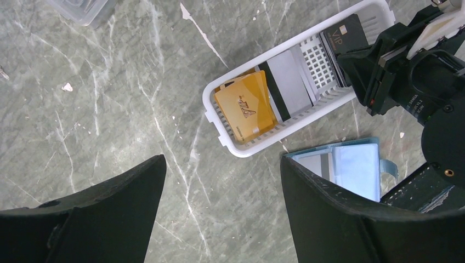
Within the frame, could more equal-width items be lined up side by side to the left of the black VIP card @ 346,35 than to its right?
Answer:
yes
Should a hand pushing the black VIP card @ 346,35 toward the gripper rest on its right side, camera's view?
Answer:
yes
